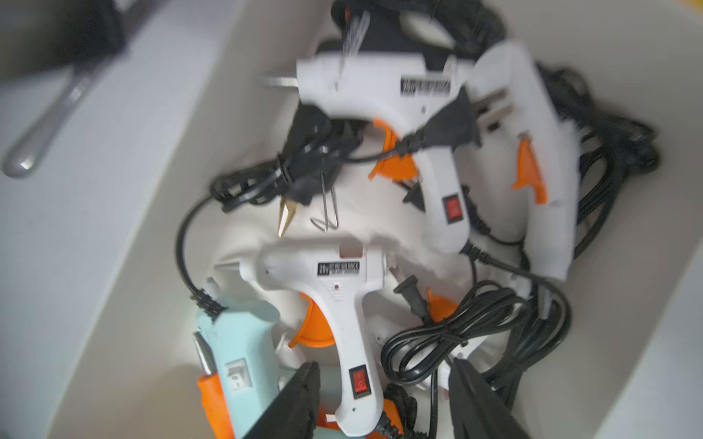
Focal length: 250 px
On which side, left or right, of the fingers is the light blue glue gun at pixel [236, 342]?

left

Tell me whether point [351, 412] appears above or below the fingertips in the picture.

below

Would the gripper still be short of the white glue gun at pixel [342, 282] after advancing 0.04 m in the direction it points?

yep

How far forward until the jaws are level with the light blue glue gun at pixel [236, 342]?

3.6 cm

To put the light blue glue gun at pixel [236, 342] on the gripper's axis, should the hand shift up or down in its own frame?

down

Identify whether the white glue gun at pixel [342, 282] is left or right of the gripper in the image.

left

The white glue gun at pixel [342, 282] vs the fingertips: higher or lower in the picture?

higher

